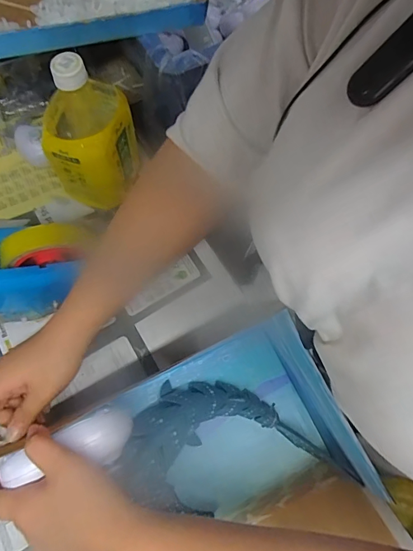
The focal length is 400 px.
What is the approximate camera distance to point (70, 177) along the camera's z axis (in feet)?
1.375

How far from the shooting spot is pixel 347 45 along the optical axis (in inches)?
7.57

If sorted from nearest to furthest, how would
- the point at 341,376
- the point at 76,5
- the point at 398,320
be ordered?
the point at 398,320
the point at 341,376
the point at 76,5

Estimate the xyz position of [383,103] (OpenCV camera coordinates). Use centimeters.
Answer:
(7.3, -7.4, 17.1)

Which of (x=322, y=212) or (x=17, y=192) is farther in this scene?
(x=17, y=192)

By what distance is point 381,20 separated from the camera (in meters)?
0.176

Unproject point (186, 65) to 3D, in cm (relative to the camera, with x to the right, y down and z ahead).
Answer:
(-2.7, -26.4, 47.2)

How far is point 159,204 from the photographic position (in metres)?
0.318

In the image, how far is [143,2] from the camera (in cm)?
46.7

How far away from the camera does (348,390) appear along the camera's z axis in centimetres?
21.7

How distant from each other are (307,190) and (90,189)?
0.302 m

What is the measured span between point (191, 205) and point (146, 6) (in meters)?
0.323

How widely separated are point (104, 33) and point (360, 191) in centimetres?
42.0

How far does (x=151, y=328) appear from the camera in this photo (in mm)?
461

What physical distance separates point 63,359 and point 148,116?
15.30 inches

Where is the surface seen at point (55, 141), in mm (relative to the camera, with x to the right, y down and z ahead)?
(-152, -136, 371)

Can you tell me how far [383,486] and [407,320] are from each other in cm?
19.1

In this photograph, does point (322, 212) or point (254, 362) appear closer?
point (322, 212)

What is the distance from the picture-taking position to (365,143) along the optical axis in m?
0.179

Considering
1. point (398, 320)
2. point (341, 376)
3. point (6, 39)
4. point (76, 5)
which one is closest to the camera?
point (398, 320)

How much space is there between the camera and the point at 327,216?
0.199 meters

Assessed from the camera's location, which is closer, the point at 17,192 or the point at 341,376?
the point at 341,376

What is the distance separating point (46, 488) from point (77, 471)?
24 mm
